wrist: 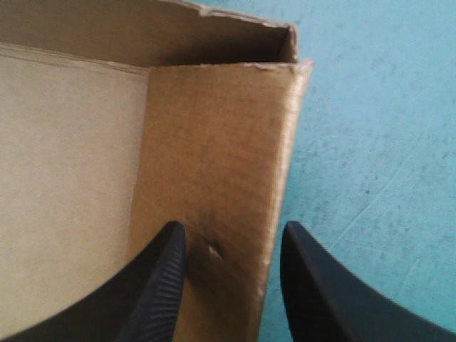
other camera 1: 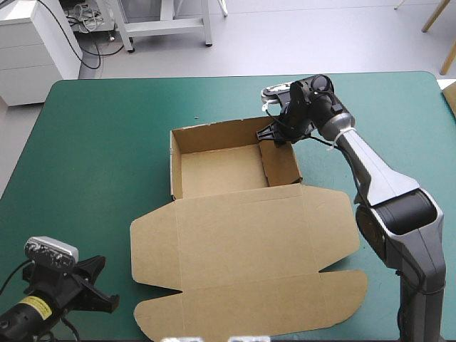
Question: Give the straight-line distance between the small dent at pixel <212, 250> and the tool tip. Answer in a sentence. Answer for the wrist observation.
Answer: The straight-line distance between the gripper tips and the small dent at pixel <212, 250> is 0.8 cm.

